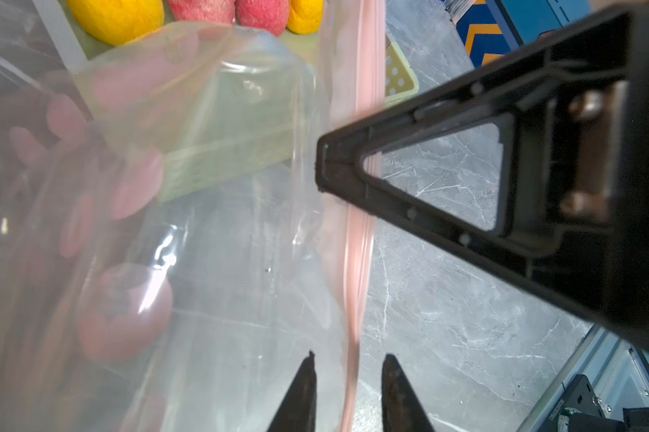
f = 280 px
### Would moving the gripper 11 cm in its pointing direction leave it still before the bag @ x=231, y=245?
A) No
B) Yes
B) Yes

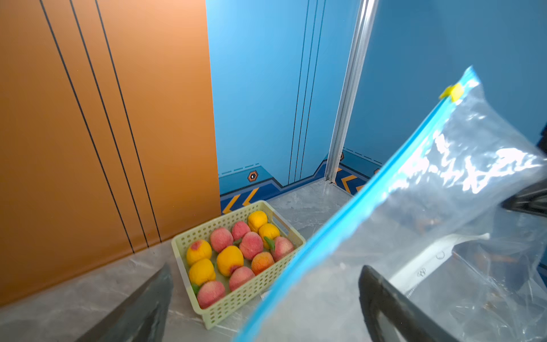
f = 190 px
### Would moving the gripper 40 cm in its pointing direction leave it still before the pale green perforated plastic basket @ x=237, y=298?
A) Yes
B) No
B) No

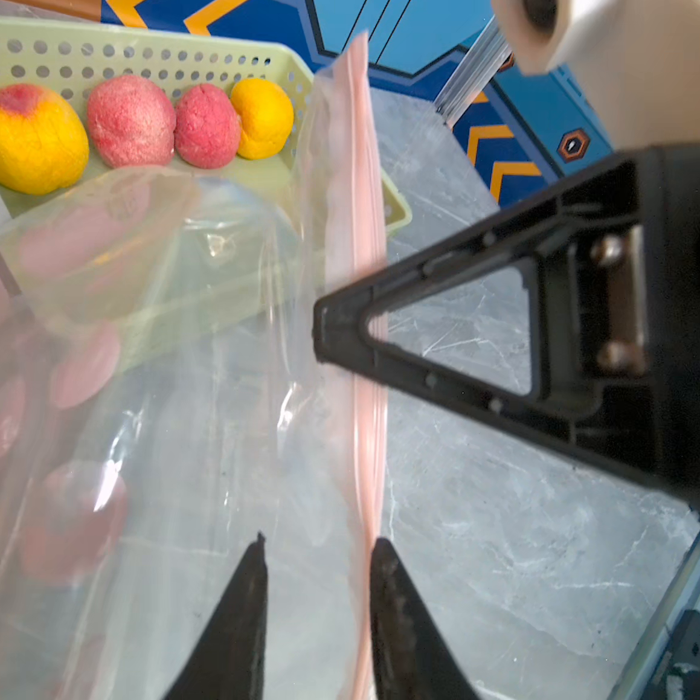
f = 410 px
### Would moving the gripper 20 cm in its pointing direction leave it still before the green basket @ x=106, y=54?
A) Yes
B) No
A) Yes

